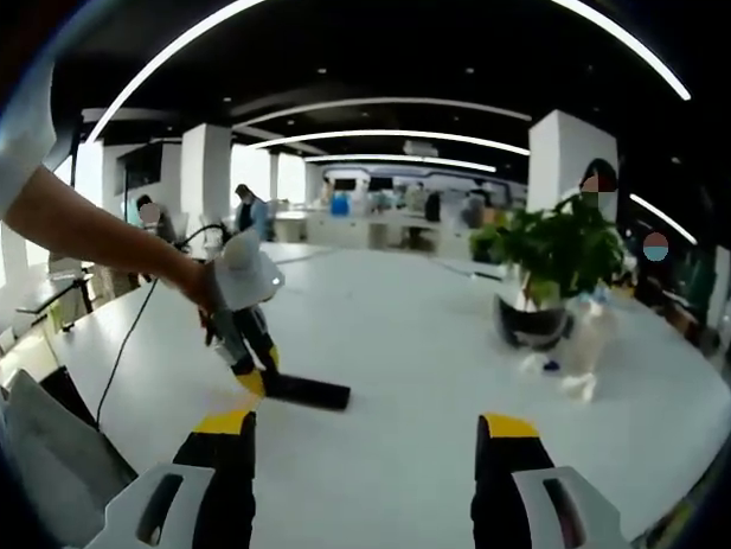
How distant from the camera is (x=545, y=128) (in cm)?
219.2

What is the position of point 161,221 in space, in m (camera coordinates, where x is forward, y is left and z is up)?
(1.912, 2.091, 0.608)

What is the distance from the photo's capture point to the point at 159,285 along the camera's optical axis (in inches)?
25.71

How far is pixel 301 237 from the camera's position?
323.4 centimetres

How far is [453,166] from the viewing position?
16.886ft

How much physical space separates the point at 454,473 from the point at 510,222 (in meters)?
0.525

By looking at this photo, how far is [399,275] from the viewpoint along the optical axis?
82.3 centimetres

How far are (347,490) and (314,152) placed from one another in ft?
21.079

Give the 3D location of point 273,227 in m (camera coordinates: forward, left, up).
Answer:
(2.815, 1.098, 0.580)

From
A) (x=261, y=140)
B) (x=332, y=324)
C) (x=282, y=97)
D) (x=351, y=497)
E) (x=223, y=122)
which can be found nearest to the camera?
(x=351, y=497)

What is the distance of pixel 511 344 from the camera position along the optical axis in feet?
1.406

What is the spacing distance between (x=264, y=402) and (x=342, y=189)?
208.60 inches

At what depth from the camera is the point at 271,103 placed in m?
3.143

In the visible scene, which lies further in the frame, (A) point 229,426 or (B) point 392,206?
(B) point 392,206

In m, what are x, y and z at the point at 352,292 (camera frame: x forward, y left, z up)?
(0.662, 0.035, -0.047)

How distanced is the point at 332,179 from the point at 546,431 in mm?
5820

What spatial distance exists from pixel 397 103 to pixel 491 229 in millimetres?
3900

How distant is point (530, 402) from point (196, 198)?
4675 mm

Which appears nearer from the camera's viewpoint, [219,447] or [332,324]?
[219,447]

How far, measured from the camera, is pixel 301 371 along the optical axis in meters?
0.347

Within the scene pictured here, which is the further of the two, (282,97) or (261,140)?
(261,140)

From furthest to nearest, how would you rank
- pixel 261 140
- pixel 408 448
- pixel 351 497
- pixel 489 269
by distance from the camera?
pixel 261 140
pixel 489 269
pixel 408 448
pixel 351 497

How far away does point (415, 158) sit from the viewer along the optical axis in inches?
206.26
